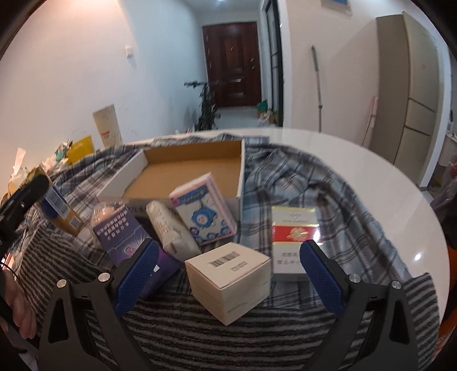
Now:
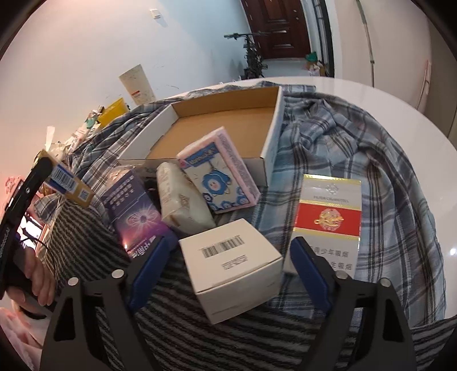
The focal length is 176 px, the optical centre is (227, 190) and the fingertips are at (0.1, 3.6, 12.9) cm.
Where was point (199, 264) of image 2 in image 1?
[212, 271]
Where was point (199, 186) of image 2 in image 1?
[187, 221]
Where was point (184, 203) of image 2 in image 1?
[179, 234]
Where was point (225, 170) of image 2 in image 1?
[213, 206]
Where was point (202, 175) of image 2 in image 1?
[192, 211]
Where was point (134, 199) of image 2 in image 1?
[131, 231]
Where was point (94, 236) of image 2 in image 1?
[80, 268]
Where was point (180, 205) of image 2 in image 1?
[178, 235]
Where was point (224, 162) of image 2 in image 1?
[212, 200]
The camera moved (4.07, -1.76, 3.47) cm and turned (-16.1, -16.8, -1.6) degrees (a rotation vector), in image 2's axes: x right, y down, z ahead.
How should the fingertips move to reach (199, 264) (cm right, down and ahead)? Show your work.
Same point in image 1: (212, 271)
Lens distortion: small
With the camera's turn undone = (212, 271) rotated by (16.1, 16.8, 1.6) degrees = (262, 217)
Shift in x = 262 - 199 = 63 px
Pixels from centre = 262 - 227 = 35 px
Depth = (focal length × move right - pixels from centre × move ahead) / shift = (176 × 4.07 - 35 × 3.47) / 63 = (716.32 - 121.45) / 63 = 594.87 / 63 = 9.4 cm
Right of the camera ≈ -1.6 cm
Down from the camera ≈ 4.3 cm
From the fingertips = (right, down, depth) - fingertips = (-1.6, 4.3, 9.4) - (0.1, 3.6, 12.9) = (-1.7, 0.7, -3.5) cm
Between the fingers? maybe
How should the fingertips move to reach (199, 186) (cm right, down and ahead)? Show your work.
Same point in image 1: (187, 221)
Lens distortion: small
With the camera's turn undone = (187, 221) rotated by (16.1, 16.8, 1.6) degrees = (240, 170)
Shift in x = 240 - 199 = 41 px
Pixels from centre = 240 - 227 = 13 px
Depth = (focal length × move right - pixels from centre × move ahead) / shift = (176 × 4.07 - 13 × 3.47) / 41 = (716.32 - 45.11) / 41 = 671.21 / 41 = 16.4 cm
Right of the camera = (x - centre x) × depth / focal length = (199 - 227) × 16.4 / 176 = -2.6 cm
Down from the camera = (y - centre y) × depth / focal length = (186 - 190) × 16.4 / 176 = -0.4 cm
From the fingertips = (right, down, depth) - fingertips = (-2.6, -0.4, 16.4) - (0.1, 3.6, 12.9) = (-2.7, -4.0, 3.5) cm
Between the fingers? no
